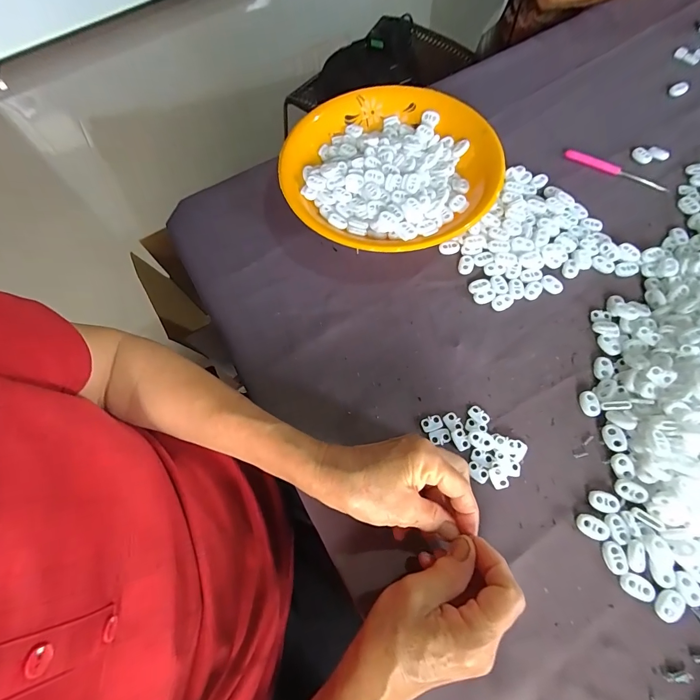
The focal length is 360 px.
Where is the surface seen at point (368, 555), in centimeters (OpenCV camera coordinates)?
(1.5, 16.5, 28.9)

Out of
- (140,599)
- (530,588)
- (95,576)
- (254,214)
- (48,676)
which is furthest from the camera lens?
(254,214)

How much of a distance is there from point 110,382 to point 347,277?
0.782 ft

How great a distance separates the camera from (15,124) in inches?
74.54

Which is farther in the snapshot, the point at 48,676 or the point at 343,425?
the point at 343,425

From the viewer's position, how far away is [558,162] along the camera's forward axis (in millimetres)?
446

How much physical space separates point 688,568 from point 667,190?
0.39 metres

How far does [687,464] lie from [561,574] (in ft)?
0.43

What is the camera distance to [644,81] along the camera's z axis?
49.1 cm

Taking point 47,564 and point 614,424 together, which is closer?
point 47,564

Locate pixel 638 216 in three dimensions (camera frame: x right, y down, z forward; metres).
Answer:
(0.325, -0.150, 0.406)

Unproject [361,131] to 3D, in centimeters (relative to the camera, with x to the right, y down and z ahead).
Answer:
(1.4, -27.5, 45.3)

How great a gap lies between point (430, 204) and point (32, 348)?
0.35m

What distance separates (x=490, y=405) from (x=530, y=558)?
0.12m

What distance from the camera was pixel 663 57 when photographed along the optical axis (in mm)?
505

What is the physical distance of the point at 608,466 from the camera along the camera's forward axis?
0.998ft

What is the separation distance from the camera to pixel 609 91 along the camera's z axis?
19.06 inches

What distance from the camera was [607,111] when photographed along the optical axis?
18.56 inches

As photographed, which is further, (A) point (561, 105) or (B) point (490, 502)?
(A) point (561, 105)

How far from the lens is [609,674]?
0.835 feet

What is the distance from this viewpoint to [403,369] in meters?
0.35

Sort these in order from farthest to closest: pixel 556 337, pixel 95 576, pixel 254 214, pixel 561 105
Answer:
pixel 561 105
pixel 254 214
pixel 556 337
pixel 95 576

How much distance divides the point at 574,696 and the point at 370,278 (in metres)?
0.37
